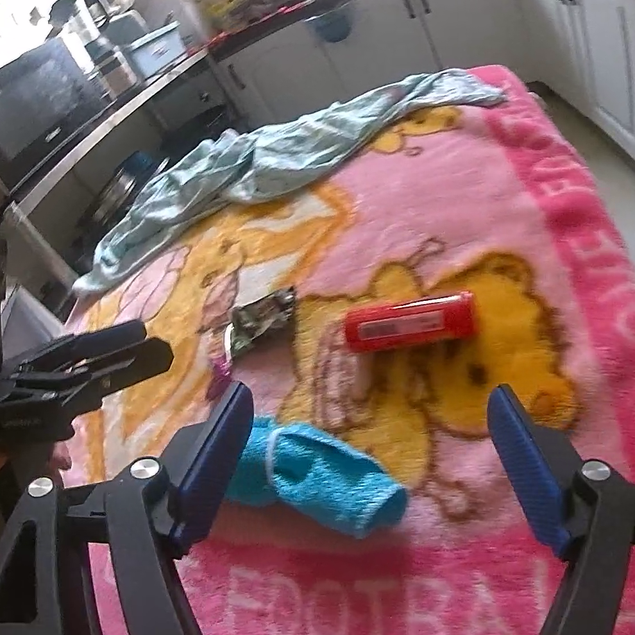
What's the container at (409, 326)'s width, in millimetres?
29 mm or so.

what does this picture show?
a gripper reaching over a pink blanket with cartoon bears on it, where a few small items are lying.

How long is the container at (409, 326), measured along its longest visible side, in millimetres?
About 90 mm, I think.

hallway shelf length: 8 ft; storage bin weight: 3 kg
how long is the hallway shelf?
the hallway shelf is 8 ft long.

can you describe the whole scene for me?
a pink blanket with yellow cartoon animals is spread over a surface in what looks like a kitchen, with a pale crumpled cloth along its far edge. a red cylinder-like item, a rolled blue cloth and a small dark shiny packet lie on it. gripper jaws stick in from the bottom, another gripper comes in from the left, and there are counters and white cabinets behind.

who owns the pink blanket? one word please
unknown

